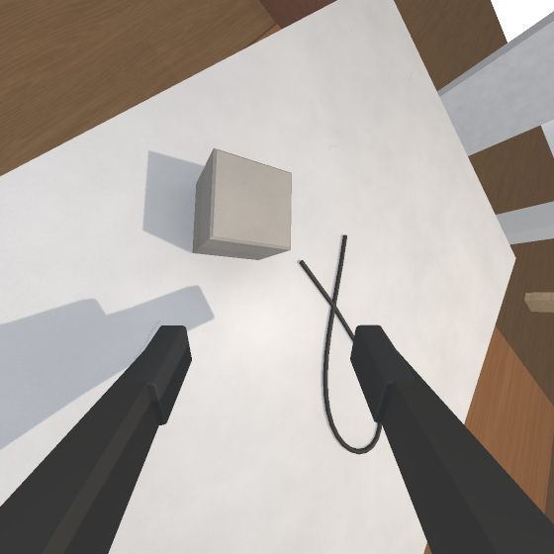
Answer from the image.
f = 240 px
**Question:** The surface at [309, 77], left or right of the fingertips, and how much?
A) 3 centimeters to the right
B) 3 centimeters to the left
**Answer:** A

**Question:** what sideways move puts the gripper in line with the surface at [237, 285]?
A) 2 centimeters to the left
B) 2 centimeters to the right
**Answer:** A

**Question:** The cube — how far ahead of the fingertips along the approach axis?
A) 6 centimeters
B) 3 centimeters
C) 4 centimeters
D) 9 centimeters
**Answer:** C

